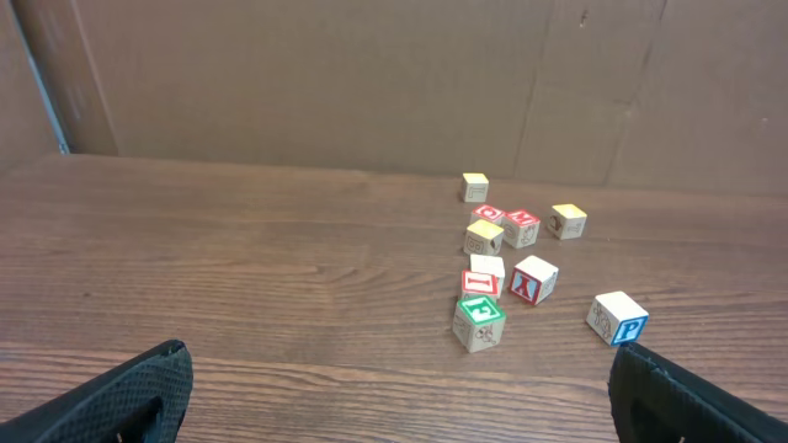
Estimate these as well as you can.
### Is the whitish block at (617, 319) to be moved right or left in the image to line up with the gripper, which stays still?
left

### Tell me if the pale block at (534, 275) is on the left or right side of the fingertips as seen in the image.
right

